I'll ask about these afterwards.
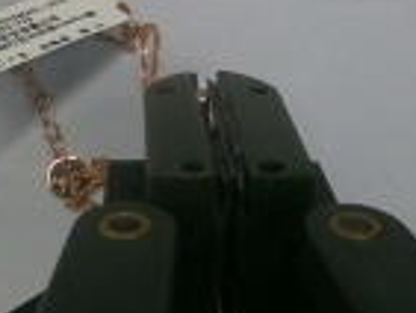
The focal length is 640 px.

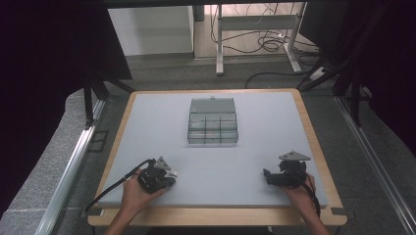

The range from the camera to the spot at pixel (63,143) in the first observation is 4.3 inches.
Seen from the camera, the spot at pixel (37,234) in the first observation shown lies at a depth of 4.2 inches.
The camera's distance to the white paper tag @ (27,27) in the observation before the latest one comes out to 4.2 inches.
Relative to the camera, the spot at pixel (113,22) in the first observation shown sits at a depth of 4.4 inches.
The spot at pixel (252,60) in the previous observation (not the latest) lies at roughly 4.6 inches from the camera.
